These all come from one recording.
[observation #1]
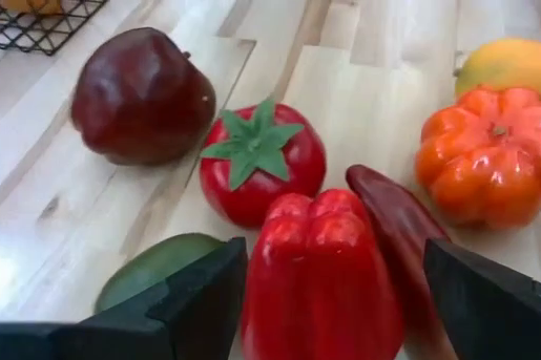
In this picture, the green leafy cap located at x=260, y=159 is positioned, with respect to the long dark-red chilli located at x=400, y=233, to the left.
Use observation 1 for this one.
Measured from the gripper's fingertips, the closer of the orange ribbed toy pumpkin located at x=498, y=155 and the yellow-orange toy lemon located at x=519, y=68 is the orange ribbed toy pumpkin.
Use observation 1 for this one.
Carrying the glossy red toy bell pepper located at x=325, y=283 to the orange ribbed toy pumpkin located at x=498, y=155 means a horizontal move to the right in the frame.
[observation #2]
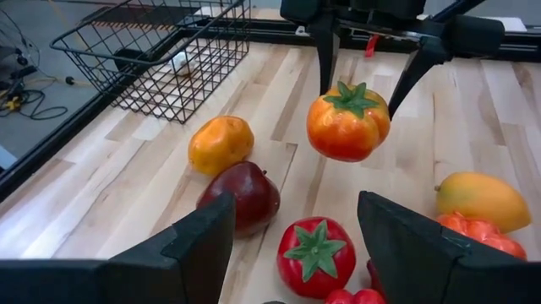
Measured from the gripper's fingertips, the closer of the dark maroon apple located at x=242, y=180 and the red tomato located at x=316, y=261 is the red tomato.
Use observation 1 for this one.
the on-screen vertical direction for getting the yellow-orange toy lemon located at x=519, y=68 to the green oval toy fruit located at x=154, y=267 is down
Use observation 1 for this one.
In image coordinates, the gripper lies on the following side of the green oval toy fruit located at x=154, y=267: right.
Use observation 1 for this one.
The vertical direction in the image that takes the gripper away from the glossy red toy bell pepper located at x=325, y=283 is up.
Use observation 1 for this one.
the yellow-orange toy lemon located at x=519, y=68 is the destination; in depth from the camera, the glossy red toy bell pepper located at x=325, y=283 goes farther
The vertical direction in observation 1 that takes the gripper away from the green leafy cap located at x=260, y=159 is down.
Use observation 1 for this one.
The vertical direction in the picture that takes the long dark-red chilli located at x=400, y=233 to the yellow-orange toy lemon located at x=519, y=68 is up.
